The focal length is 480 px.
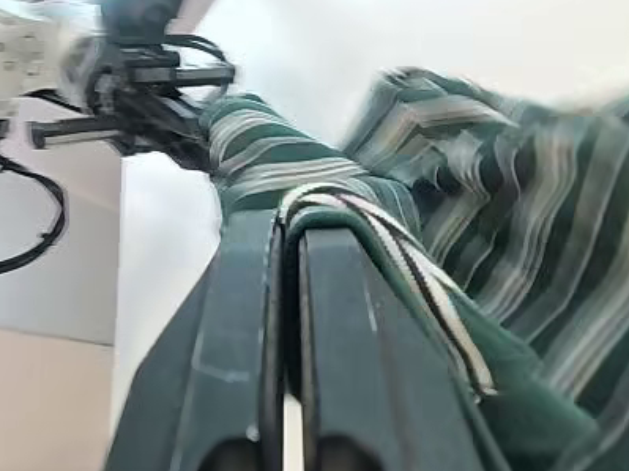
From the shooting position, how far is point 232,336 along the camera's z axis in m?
0.062

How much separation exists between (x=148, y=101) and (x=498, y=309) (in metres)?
0.220

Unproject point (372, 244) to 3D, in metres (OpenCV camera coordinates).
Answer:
(0.010, 0.002, 0.083)

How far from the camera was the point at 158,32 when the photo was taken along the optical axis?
0.901 feet

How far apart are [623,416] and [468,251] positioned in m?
0.084

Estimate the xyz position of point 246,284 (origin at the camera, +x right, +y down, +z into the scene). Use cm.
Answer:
(-1.0, 0.7, 6.9)

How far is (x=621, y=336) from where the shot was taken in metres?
0.172

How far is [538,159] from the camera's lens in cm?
21.0

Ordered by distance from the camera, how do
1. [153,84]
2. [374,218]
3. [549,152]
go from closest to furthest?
[374,218] < [549,152] < [153,84]

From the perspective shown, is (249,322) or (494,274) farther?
(494,274)

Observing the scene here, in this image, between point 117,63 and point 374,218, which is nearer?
point 374,218

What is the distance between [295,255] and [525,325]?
0.144m

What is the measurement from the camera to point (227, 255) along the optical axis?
0.076 m

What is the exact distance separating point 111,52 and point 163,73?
3.3 centimetres

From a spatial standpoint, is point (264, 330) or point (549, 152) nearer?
point (264, 330)

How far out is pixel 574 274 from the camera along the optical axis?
0.187m

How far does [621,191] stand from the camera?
18.7 cm

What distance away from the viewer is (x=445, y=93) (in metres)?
0.267

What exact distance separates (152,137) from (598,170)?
23.3 cm

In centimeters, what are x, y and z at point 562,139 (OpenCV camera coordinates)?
(10.2, -4.0, 20.6)

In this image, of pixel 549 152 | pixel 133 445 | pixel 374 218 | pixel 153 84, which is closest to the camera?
pixel 133 445

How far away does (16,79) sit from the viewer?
29.9 centimetres

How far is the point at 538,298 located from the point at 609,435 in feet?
0.179
